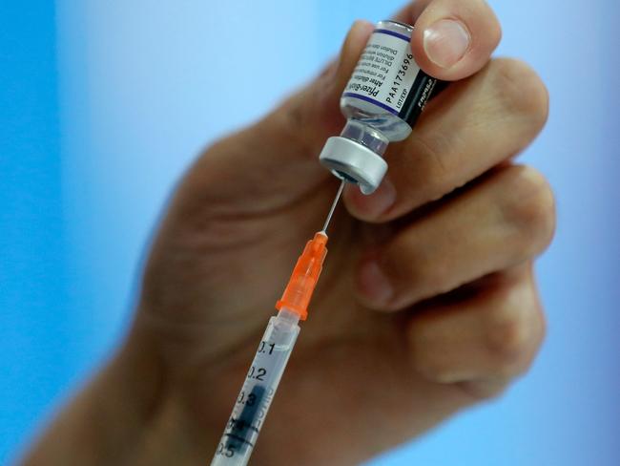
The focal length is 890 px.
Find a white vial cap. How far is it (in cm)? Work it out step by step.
Pixel: (354, 162)
Edges: (325, 146), (382, 179)
Apparent size = √((382 - 325)² + (179 - 146)²) = 66 px
Actual size ≈ 1.3 cm
Depth = focal length × actual size / apparent size = 890 × 1.3 / 66 = 17.5 cm
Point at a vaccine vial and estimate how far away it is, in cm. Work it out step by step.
Pixel: (377, 107)
Edges: (350, 181), (407, 25)
Apparent size = √((407 - 350)² + (181 - 25)²) = 166 px
Actual size ≈ 3.2 cm
Depth = focal length × actual size / apparent size = 890 × 3.2 / 166 = 17.2 cm
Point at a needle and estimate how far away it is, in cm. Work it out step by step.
Pixel: (333, 207)
Edges: (323, 232), (343, 180)
Apparent size = √((343 - 323)² + (232 - 180)²) = 56 px
Actual size ≈ 1.2 cm
Depth = focal length × actual size / apparent size = 890 × 1.2 / 56 = 19.1 cm
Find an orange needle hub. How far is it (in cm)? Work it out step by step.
Pixel: (304, 277)
Edges: (291, 310), (322, 231)
Apparent size = √((322 - 291)² + (310 - 231)²) = 85 px
Actual size ≈ 1.7 cm
Depth = focal length × actual size / apparent size = 890 × 1.7 / 85 = 17.8 cm
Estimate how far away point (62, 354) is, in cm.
26.6
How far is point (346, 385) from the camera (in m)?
0.237
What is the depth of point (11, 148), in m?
0.256
